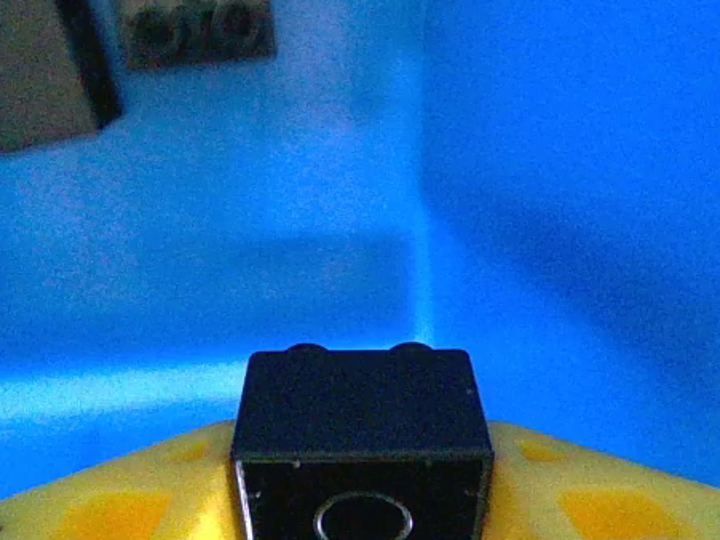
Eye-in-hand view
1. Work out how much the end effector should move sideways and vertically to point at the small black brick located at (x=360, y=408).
Jog 0 mm left and 15 mm up.
